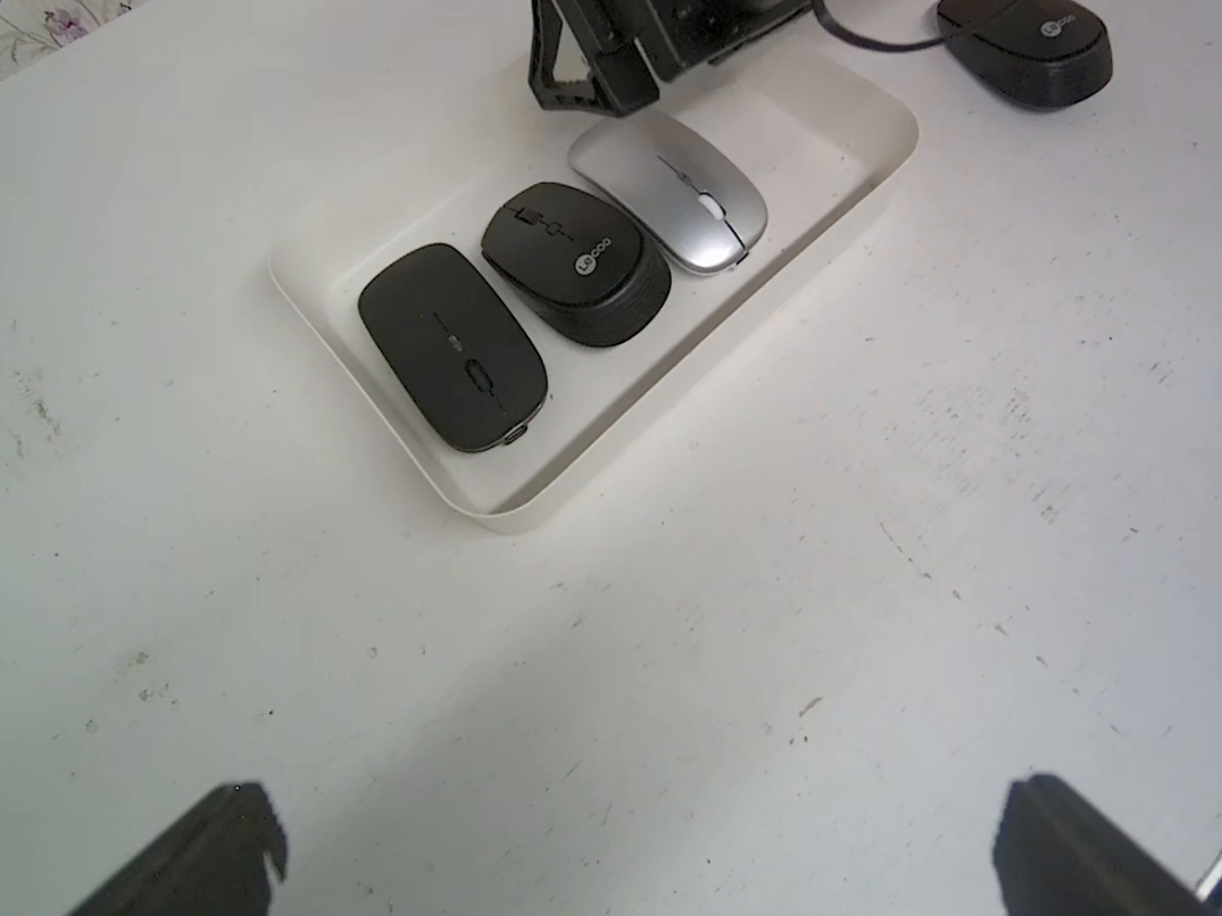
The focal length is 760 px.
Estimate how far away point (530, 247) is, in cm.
35.9
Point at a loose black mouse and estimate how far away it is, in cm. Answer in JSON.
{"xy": [1028, 40], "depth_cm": 39.0}
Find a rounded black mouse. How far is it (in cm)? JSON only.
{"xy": [575, 264], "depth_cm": 34.8}
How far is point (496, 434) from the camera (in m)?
0.324
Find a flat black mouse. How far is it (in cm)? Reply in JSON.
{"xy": [455, 348], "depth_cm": 34.0}
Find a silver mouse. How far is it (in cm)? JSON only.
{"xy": [670, 194], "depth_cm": 38.4}
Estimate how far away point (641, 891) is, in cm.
26.2
